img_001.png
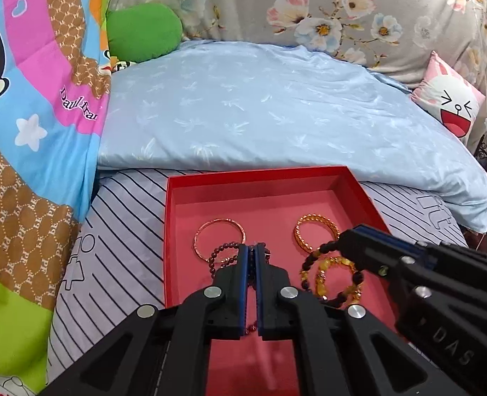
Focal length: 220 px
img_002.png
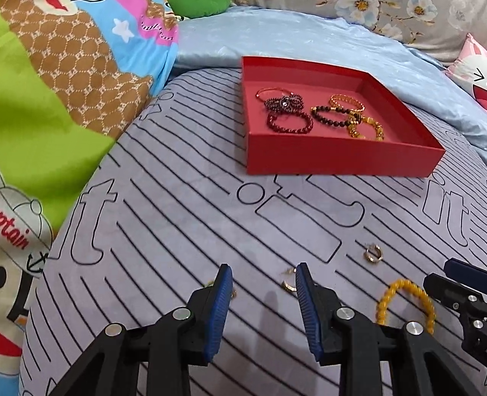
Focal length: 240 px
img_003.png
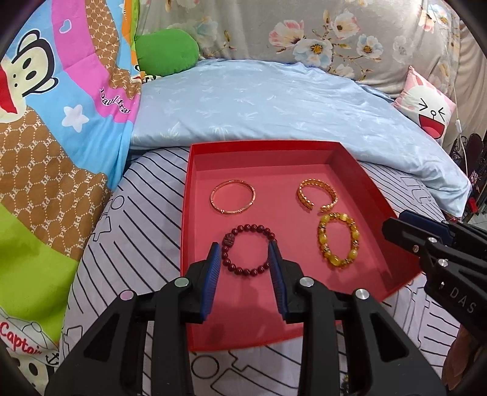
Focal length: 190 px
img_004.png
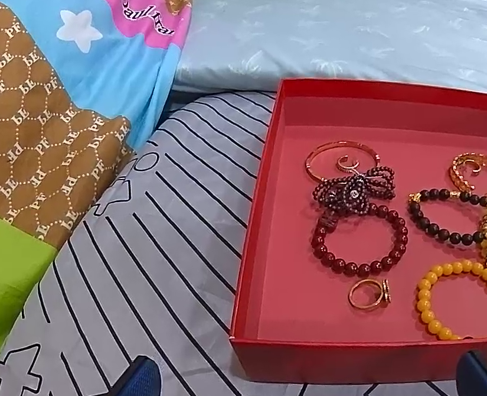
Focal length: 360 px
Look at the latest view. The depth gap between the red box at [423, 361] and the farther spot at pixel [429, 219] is 0.098 m.
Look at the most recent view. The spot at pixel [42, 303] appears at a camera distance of 0.220 m.
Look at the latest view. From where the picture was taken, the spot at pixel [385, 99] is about 0.298 m away.
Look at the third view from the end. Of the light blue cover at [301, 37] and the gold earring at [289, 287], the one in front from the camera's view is the gold earring.
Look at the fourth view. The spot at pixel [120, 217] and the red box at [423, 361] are 0.228 m apart.
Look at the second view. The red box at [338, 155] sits 0.209 m from the camera.
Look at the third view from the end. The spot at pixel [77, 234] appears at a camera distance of 0.178 m.
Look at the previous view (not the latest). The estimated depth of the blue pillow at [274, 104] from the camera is 0.399 m.
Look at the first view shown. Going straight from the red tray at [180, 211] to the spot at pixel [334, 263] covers 0.198 m.
